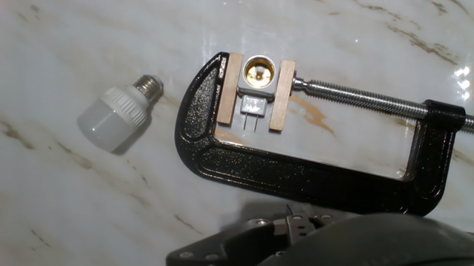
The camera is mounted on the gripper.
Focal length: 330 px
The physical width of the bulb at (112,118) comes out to 0.047m.
